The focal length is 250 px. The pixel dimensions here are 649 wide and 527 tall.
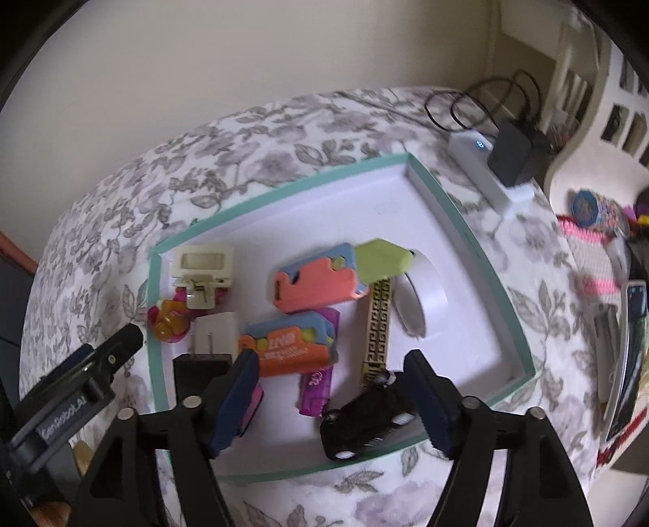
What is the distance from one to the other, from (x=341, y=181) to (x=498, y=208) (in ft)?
0.543

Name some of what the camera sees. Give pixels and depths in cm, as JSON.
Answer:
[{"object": "black adapter", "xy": [202, 375], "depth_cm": 12.6}]

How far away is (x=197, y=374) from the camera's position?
4.93 inches

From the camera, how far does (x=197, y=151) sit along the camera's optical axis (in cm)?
33.1

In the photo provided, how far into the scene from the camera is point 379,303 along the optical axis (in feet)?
0.559

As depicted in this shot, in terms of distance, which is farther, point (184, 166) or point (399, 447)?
point (184, 166)

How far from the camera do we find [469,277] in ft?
0.615

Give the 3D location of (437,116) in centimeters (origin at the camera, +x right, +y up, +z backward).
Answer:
(16.1, 25.4, -28.4)

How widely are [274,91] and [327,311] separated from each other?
0.431 meters

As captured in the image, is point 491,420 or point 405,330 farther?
point 405,330

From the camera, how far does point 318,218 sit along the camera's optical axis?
230 millimetres

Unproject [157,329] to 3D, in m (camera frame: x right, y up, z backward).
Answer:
(-0.143, -0.036, -0.170)

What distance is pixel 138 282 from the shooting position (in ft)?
0.799

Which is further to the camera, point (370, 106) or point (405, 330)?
point (370, 106)

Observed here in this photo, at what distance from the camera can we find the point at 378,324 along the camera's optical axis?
165mm

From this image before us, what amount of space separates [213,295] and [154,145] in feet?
1.603

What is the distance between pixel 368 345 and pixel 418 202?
0.149 m

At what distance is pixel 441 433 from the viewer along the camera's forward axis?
0.064 m
